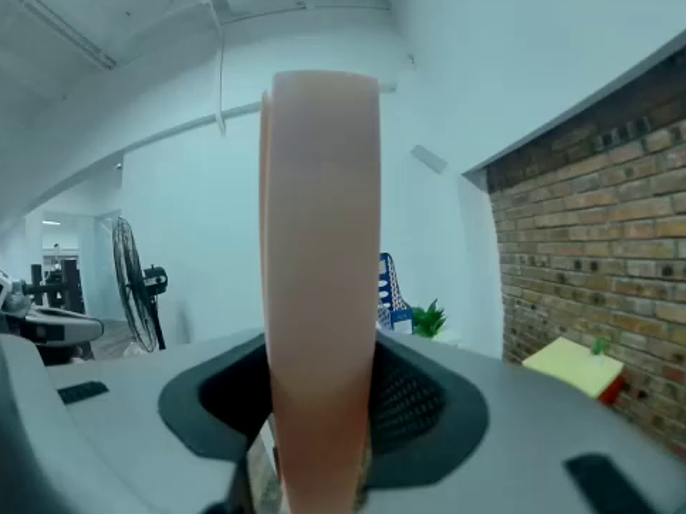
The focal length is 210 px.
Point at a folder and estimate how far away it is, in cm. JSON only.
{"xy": [321, 293], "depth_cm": 7.2}
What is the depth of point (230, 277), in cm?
125.5
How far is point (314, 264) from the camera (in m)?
0.072
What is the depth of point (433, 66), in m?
1.028
